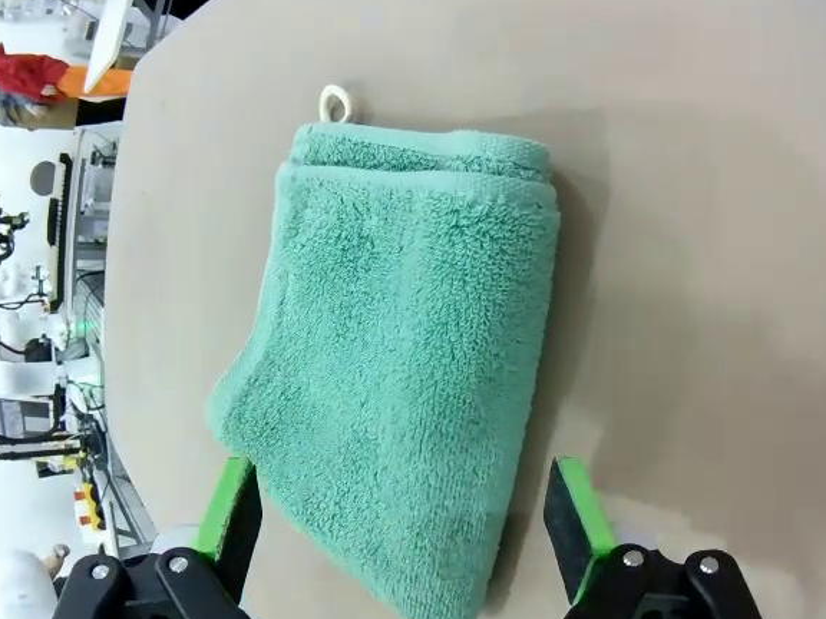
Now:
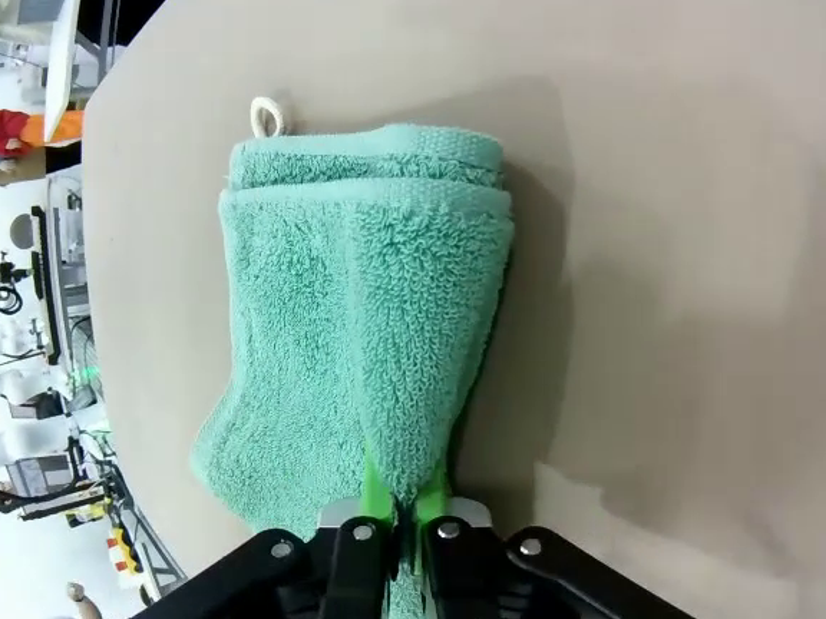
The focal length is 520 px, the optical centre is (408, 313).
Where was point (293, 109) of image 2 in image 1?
[362, 101]
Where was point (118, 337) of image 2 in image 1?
[133, 289]
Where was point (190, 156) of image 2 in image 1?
[247, 125]
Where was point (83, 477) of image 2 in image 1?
[61, 429]
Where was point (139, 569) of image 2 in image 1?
[102, 527]
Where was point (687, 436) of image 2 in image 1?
[674, 418]
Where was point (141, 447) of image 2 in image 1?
[136, 400]
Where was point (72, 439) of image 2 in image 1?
[59, 387]
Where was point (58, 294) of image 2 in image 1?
[71, 243]
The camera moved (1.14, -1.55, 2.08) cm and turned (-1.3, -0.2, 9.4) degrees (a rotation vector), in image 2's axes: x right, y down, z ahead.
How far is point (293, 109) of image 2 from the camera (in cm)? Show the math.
In image 1: (362, 101)
Lens distortion: too large to triangulate
Depth ~ 20.5 cm
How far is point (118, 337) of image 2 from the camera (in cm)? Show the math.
In image 1: (133, 289)
Lens distortion: too large to triangulate
Depth ~ 55.2 cm
